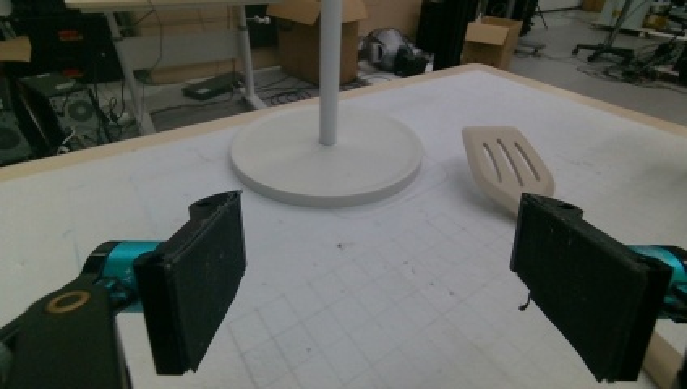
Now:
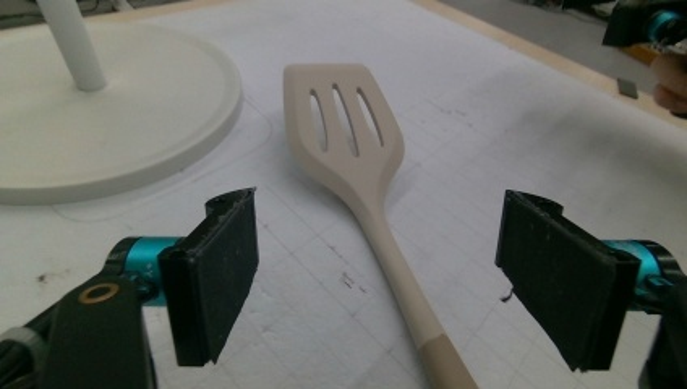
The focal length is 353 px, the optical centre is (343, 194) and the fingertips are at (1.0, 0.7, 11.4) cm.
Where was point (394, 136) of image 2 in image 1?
[546, 175]
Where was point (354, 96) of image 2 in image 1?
[513, 147]
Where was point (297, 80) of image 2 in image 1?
[473, 136]
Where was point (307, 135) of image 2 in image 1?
[486, 172]
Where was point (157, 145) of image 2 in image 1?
[381, 177]
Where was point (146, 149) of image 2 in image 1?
[376, 179]
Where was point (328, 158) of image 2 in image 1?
[503, 186]
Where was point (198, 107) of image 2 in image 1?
[398, 156]
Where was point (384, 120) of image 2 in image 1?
[537, 164]
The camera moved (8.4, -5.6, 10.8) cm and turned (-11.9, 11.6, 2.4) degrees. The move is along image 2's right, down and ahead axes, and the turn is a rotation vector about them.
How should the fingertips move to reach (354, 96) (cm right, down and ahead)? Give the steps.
Match in image 1: (513, 147)
Lens distortion: small
With the camera's turn undone = (513, 147) rotated by (11.9, -11.6, -2.4) degrees = (434, 70)
Shift in x = 434 − 354 = 80 px
Pixels from centre = 434 − 343 = 91 px
Depth = (focal length × move right − pixels from centre × move ahead) ÷ shift = (353 × 8.4 − 91 × 10.8) ÷ 80 = (2965.2 − 982.8) ÷ 80 = 1982.4 ÷ 80 = 24.8 cm
Right of the camera = (x − centre x) × depth ÷ focal length = (354 − 343) × 24.8 ÷ 353 = 0.8 cm
Down from the camera = (y − centre y) × depth ÷ focal length = (96 − 194) × 24.8 ÷ 353 = -6.9 cm
From the fingertips = (right, down, depth) − fingertips = (0.8, -6.9, 24.8) − (1.0, 0.7, 11.4) = (-0.2, -7.6, 13.4) cm
Between the fingers? no
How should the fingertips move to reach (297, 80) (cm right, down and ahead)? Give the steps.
Match in image 1: (473, 136)
Lens distortion: small
With the camera's turn undone = (473, 136) rotated by (11.9, -11.6, -2.4) degrees = (397, 58)
Shift in x = 397 − 297 = 100 px
Pixels from centre = 397 − 343 = 54 px
Depth = (focal length × move right − pixels from centre × move ahead) ÷ shift = (353 × 8.4 − 54 × 10.8) ÷ 100 = (2965.2 − 583.2) ÷ 100 = 2382 ÷ 100 = 23.8 cm
Right of the camera = (x − centre x) × depth ÷ focal length = (297 − 343) × 23.8 ÷ 353 = -3.1 cm
Down from the camera = (y − centre y) × depth ÷ focal length = (80 − 194) × 23.8 ÷ 353 = -7.7 cm
From the fingertips = (right, down, depth) − fingertips = (-3.1, -7.7, 23.8) − (1.0, 0.7, 11.4) = (-4.1, -8.4, 12.4) cm
Between the fingers? no
